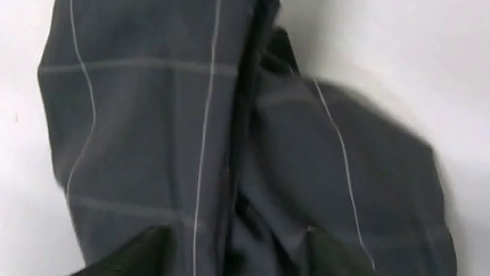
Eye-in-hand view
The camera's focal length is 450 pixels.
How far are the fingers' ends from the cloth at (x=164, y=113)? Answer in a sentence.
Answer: The Euclidean distance from the gripper fingertips to the cloth at (x=164, y=113) is 0.128 metres.
